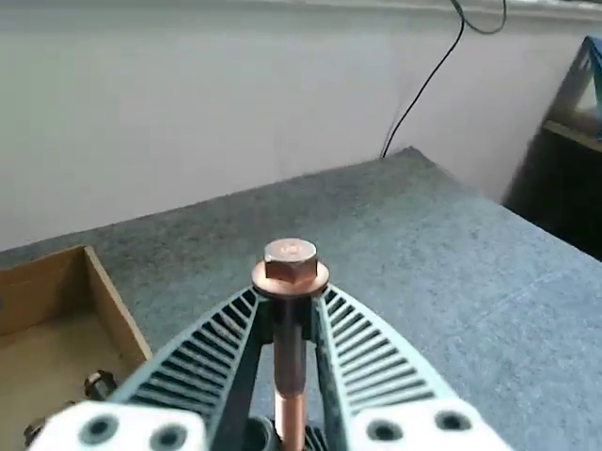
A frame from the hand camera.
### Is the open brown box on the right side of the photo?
No, the open brown box is on the left side.

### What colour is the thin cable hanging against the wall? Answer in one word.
Black

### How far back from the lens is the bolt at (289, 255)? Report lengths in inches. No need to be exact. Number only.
4

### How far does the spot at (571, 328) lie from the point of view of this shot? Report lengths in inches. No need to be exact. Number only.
17

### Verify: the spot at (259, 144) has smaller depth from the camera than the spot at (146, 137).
no

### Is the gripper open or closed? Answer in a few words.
Closed around a bolt

